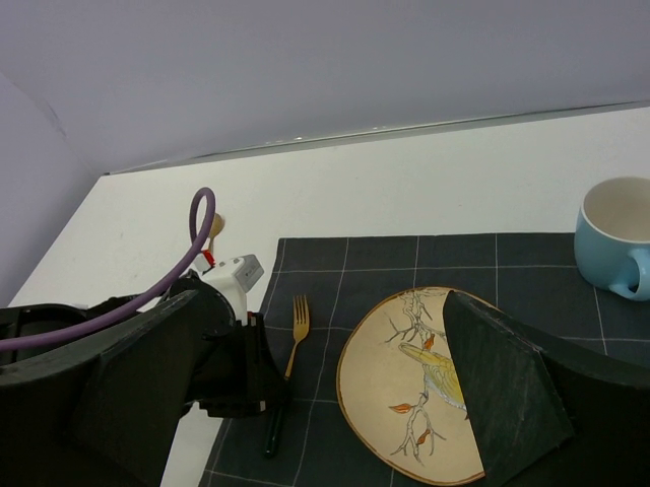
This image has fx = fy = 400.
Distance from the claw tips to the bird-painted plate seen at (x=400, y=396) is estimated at 12.2 in.
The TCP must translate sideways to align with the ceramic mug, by 10.3 in to the right.
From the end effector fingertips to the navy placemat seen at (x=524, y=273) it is 15.3 in.
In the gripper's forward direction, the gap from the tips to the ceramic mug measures 5.7 in.
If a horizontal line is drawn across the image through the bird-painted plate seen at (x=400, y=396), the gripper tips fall above it.
